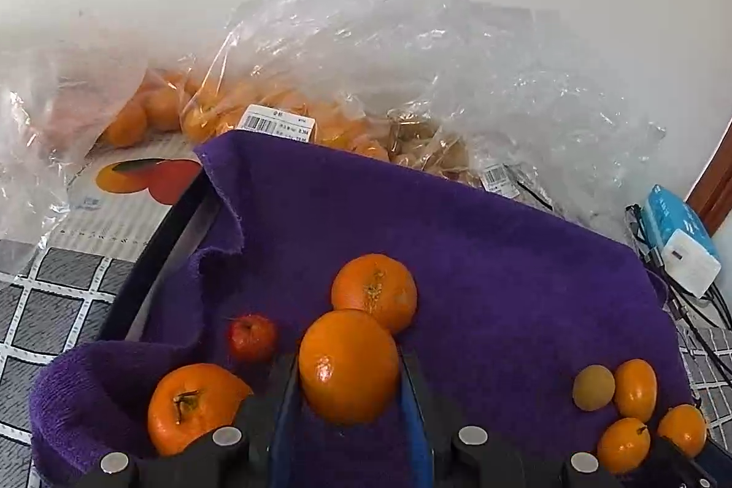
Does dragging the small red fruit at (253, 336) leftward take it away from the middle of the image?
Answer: yes
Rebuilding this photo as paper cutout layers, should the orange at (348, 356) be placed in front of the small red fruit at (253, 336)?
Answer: yes
